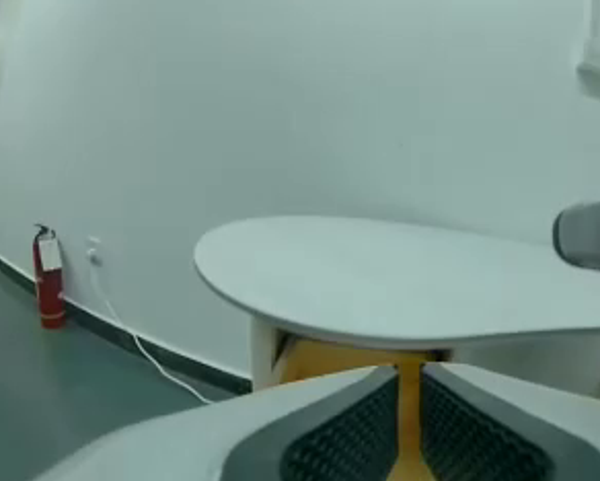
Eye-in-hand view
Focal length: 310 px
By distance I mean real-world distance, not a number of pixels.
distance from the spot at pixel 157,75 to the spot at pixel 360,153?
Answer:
32.9 in
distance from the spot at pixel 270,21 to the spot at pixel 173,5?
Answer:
17.9 in
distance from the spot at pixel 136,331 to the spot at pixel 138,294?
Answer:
8.1 in
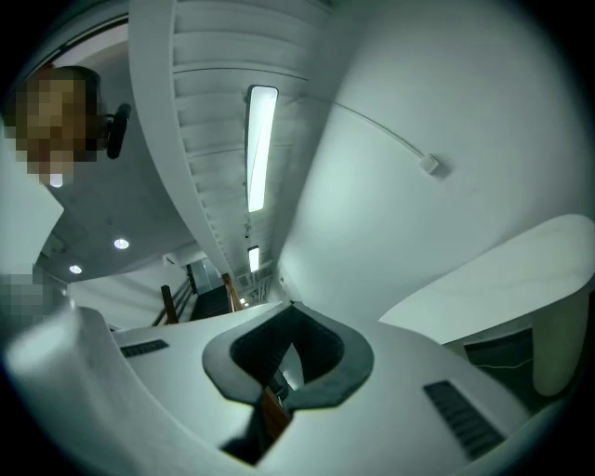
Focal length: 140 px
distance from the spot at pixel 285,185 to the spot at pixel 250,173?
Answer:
33.8 in
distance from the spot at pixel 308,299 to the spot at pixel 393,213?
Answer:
95.4 in
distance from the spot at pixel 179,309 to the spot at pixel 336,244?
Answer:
149.9 in
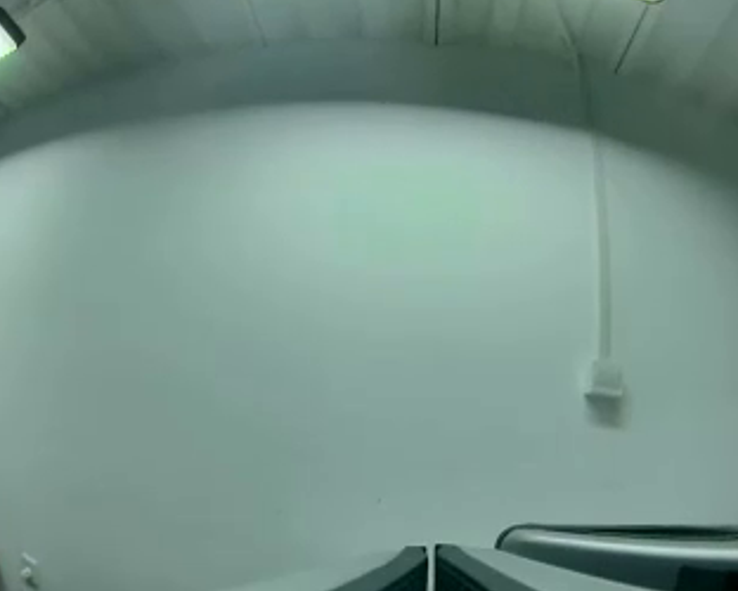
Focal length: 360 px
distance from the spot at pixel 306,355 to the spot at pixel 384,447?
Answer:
12.3 in
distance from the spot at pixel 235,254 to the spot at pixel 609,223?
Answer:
44.0 in
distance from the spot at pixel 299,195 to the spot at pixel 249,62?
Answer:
31.7 in
